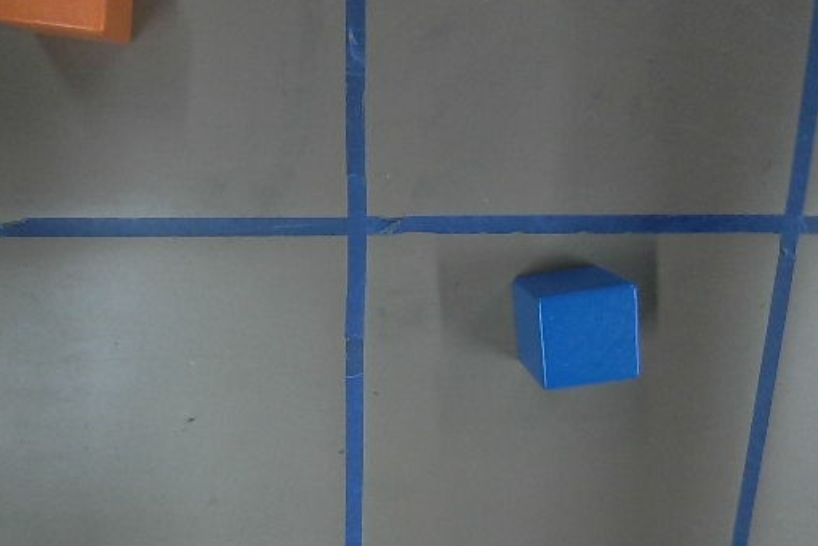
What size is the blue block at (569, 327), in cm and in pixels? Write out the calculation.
Physical size ≈ 6.1 cm
Opposite edges: (518, 334), (637, 319)
Apparent size = √((637 − 518)² + (334 − 319)²) = 120 px
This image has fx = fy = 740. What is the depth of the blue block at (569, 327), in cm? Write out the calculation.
Distance from the camera = focal length × physical size / apparent size = 740 × 6.1 / 120 = 37.6 cm
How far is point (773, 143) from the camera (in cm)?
39.4
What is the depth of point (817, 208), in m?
0.404
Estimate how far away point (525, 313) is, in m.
0.390
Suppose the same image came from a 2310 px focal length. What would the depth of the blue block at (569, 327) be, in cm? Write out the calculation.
Distance from the camera = focal length × physical size / apparent size = 2310 × 6.1 / 120 = 117.4 cm
